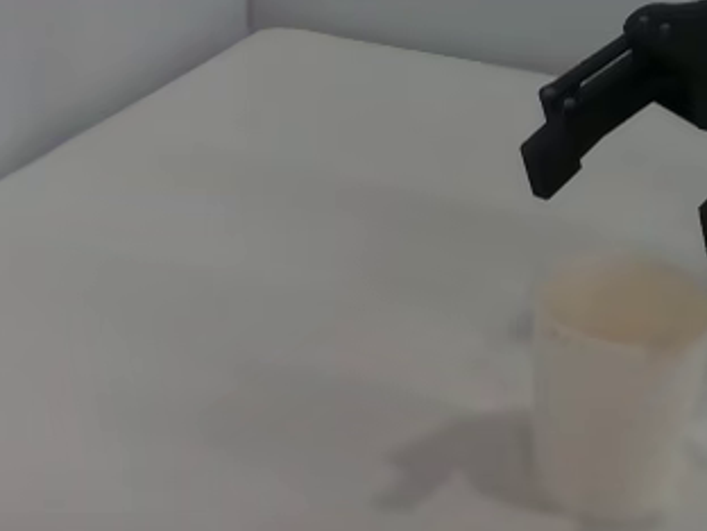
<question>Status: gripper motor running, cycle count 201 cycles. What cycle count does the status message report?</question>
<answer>The status message reports 201 cycles.</answer>
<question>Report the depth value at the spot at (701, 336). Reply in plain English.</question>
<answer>The camera sees the spot at (701, 336) at a depth of 0.483 m.</answer>
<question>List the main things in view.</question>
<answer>Pale cup, black gripper, white surface, walls</answer>
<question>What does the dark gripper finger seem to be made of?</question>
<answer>It seems to be made of black plastic or coated metal.</answer>
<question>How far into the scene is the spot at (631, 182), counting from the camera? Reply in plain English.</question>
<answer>As far as I can tell, the spot at (631, 182) is 0.802 m from the camera.</answer>
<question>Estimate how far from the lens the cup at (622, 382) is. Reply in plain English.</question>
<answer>From where the picture was taken, the cup at (622, 382) is about 0.472 m away.</answer>
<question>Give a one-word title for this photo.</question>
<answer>Workspace</answer>
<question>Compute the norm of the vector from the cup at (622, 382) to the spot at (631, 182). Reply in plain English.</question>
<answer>The distance separating the cup at (622, 382) and the spot at (631, 182) is roughly 0.350 m.</answer>
